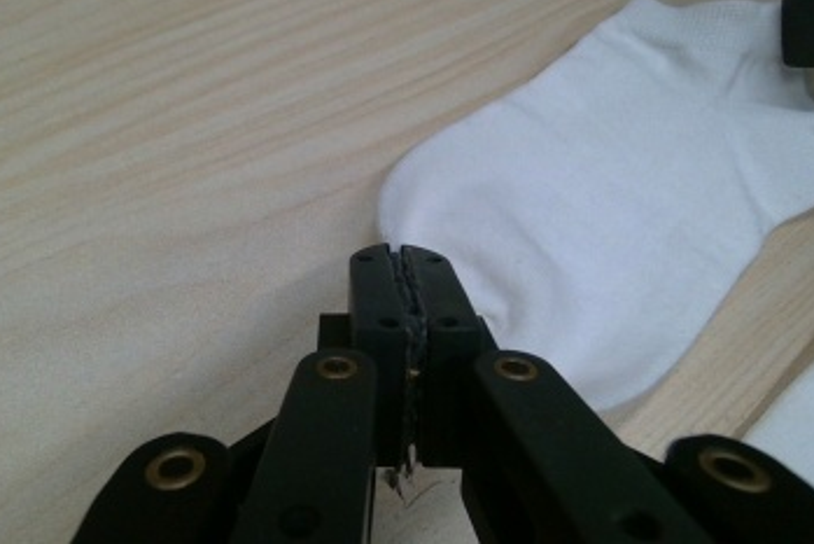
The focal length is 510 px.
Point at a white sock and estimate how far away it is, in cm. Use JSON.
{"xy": [600, 194], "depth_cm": 13.9}
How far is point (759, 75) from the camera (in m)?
0.17
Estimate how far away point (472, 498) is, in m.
0.07
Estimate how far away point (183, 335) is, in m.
0.11
